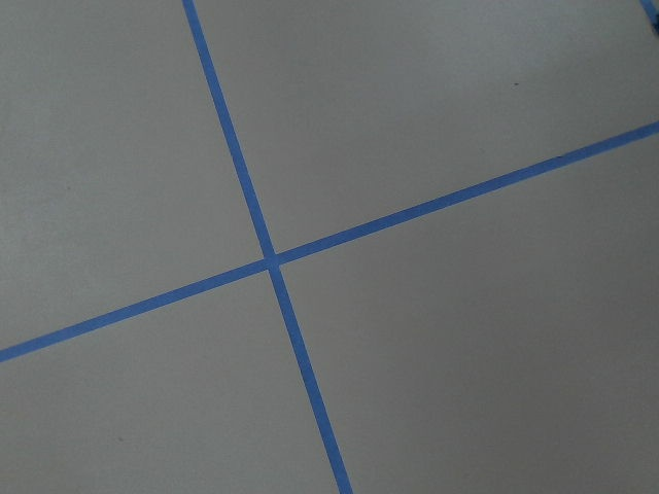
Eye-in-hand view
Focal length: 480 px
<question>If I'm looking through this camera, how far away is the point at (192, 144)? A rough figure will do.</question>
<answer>About 0.44 m.</answer>
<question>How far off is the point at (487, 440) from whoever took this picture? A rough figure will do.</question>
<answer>Approximately 0.38 m.</answer>
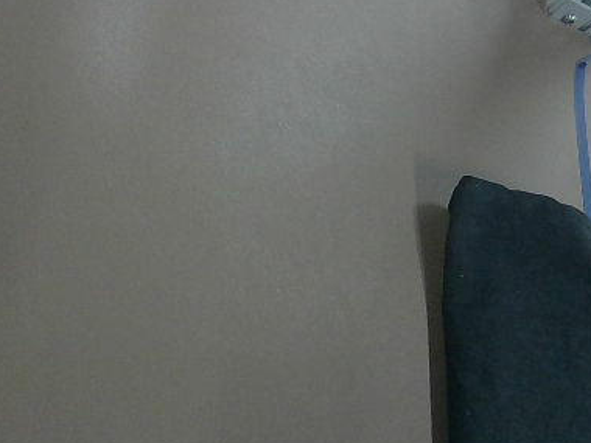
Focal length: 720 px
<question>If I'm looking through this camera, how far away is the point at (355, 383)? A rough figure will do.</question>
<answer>About 0.35 m.</answer>
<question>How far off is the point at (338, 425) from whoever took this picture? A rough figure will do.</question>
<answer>Approximately 0.34 m.</answer>
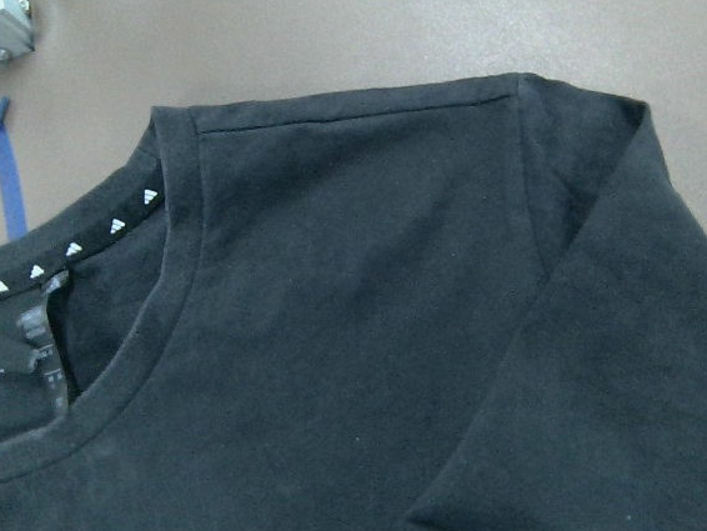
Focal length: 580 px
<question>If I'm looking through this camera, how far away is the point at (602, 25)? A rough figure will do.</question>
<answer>About 0.22 m.</answer>
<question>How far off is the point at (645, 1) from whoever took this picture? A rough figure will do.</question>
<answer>Approximately 0.22 m.</answer>
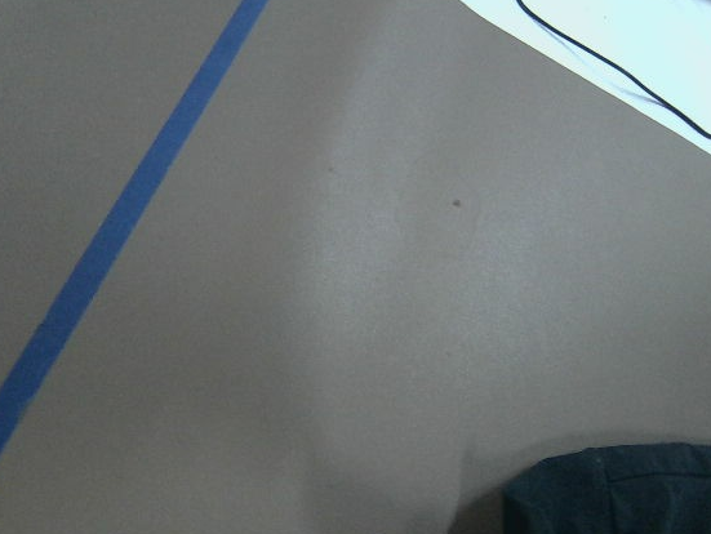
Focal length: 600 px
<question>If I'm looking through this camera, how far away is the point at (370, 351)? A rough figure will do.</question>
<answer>About 0.24 m.</answer>
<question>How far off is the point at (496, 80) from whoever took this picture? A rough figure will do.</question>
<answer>Approximately 0.31 m.</answer>
